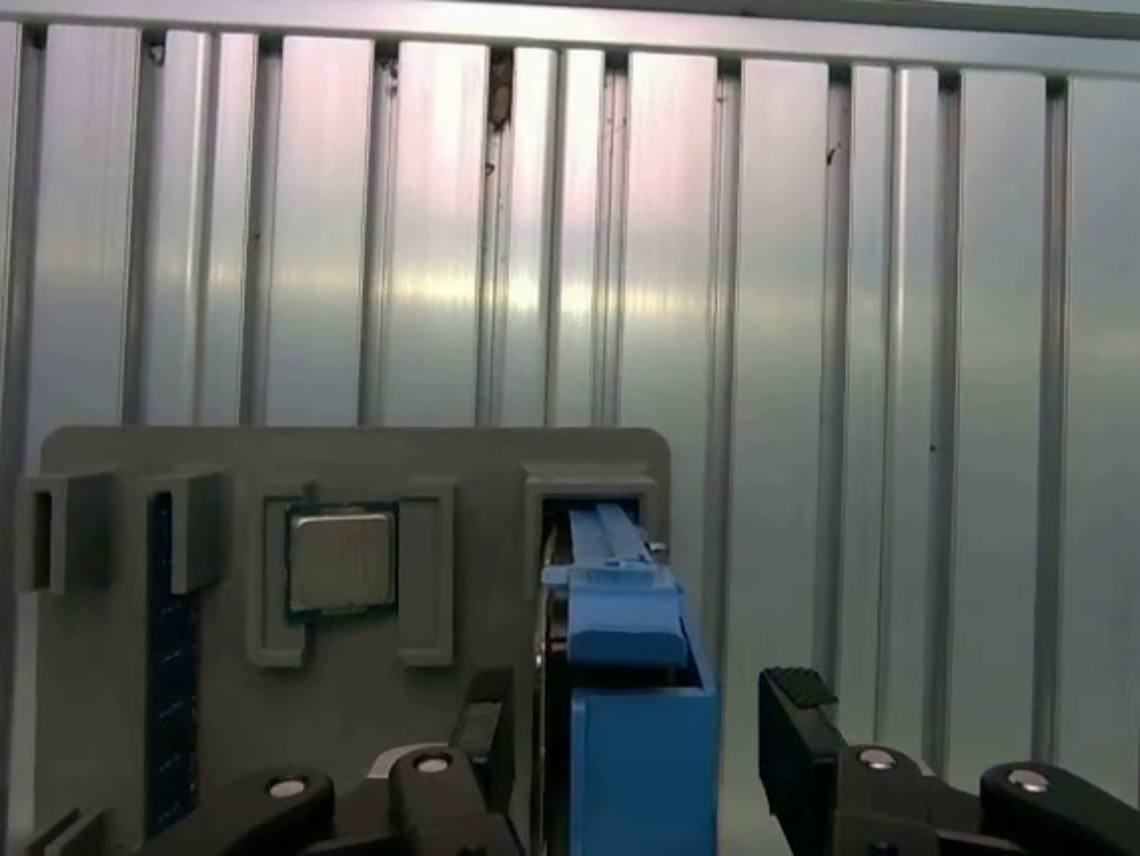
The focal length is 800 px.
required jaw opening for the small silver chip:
1.3 in
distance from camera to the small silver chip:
9.9 in
